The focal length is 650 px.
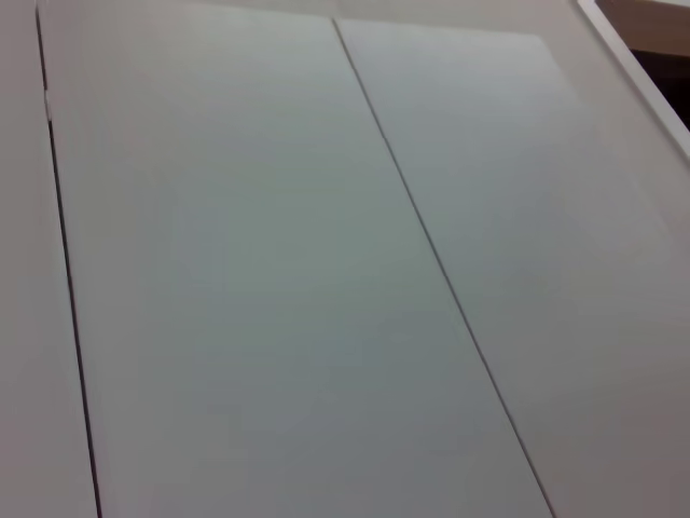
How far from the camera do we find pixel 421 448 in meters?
0.622

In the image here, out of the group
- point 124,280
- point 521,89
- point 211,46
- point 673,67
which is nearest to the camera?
point 124,280

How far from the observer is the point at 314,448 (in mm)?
586

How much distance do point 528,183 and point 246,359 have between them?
0.505 metres

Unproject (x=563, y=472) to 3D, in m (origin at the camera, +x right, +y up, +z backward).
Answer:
(0.212, -0.212, -0.661)

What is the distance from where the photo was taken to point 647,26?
5.284ft

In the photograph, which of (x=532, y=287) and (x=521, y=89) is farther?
(x=521, y=89)

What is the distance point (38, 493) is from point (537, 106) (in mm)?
875

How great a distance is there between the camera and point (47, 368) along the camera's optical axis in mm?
549

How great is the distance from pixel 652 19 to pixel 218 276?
141.5cm

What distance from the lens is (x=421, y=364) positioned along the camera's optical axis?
2.224 ft

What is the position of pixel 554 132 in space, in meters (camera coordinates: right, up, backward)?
(0.314, 0.199, -1.021)

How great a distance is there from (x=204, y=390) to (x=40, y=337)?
0.145m

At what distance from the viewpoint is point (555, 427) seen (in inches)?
27.14

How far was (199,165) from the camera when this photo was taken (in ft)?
2.401

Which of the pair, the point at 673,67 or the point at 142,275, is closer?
the point at 142,275

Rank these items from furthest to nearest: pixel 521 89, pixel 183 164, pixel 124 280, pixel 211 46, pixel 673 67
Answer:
1. pixel 673 67
2. pixel 521 89
3. pixel 211 46
4. pixel 183 164
5. pixel 124 280

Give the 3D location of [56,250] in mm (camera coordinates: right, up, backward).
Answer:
(-275, 9, -613)

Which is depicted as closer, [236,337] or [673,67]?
[236,337]

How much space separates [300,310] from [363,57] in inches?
18.28

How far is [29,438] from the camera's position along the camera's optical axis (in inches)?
20.25

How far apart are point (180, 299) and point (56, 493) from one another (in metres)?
0.198

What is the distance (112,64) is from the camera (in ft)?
2.558
